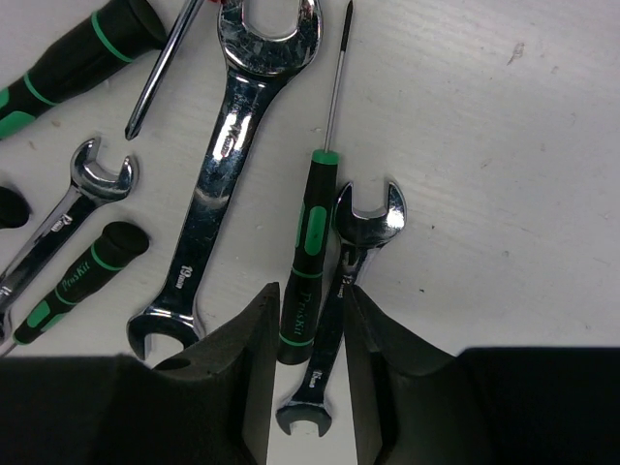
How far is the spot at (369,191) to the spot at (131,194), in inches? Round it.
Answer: about 4 in
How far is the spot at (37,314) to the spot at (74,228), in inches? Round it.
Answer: about 2 in
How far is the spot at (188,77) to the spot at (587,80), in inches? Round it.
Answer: about 5 in
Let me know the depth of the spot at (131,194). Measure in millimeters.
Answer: about 157 mm
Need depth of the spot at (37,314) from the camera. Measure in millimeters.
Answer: about 179 mm
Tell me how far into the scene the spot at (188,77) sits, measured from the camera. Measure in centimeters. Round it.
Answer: about 13 cm
